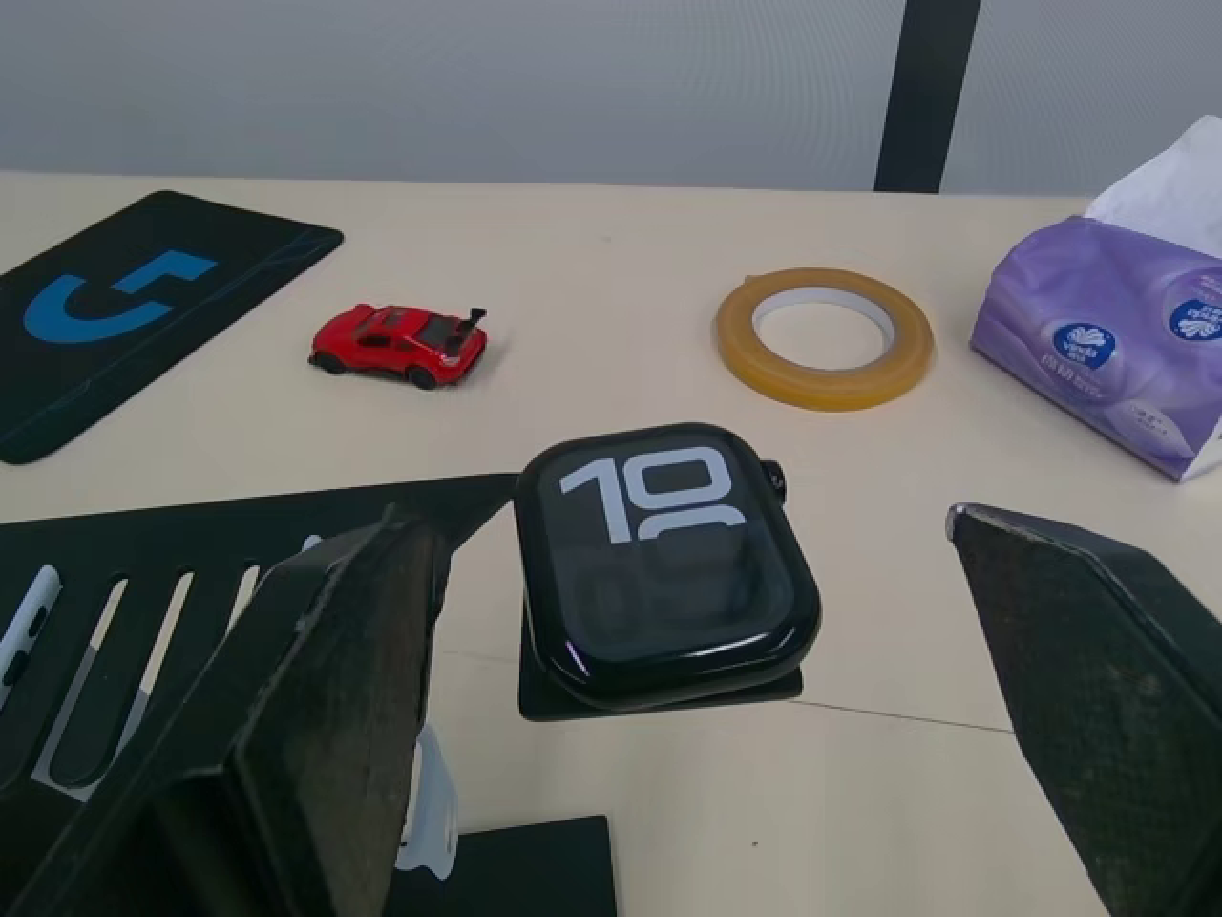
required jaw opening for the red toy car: 39 mm.
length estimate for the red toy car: 97 mm.
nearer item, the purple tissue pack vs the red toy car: The purple tissue pack.
